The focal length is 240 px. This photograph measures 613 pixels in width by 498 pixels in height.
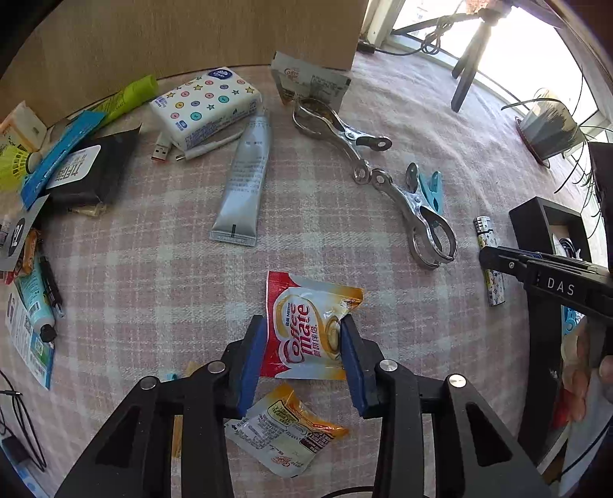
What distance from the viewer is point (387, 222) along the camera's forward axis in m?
0.182

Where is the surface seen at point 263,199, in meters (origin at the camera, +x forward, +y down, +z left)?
(0.172, -0.045, 0.030)

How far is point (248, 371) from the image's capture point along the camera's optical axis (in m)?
0.083

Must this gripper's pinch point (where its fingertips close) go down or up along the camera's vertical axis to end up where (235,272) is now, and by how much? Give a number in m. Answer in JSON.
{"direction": "up", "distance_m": 0.026}

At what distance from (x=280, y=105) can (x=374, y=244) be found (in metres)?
0.160

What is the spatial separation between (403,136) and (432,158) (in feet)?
0.127

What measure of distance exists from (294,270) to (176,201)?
0.107 meters

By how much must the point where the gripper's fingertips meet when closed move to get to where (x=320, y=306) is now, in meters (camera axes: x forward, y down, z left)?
(0.003, -0.008, -0.010)

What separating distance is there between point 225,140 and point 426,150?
20.2 centimetres

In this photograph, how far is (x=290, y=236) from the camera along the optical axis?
168 millimetres

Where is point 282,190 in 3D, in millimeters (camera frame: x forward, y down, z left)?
(176, -52, 16)

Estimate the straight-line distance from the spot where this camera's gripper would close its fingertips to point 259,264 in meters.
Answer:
0.053

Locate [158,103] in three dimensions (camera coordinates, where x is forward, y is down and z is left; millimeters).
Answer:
(140, -133, 123)

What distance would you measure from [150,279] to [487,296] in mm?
298

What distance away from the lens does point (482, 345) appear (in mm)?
171

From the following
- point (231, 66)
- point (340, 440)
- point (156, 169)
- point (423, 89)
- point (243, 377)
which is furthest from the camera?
point (423, 89)

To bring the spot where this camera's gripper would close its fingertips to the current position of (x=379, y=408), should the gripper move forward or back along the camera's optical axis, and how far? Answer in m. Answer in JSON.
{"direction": "back", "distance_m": 0.064}

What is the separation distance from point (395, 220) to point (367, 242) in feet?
0.114

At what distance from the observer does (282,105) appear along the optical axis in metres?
0.196

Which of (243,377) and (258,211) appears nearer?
(243,377)

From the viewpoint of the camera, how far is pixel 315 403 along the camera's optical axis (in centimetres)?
14.4

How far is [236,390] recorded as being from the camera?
72mm

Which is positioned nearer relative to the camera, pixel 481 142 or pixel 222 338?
pixel 222 338

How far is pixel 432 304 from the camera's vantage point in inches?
6.78

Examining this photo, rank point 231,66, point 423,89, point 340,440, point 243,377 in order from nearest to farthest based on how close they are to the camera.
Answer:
point 243,377 < point 340,440 < point 231,66 < point 423,89

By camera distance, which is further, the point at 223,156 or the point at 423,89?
the point at 423,89

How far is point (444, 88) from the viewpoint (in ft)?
0.862
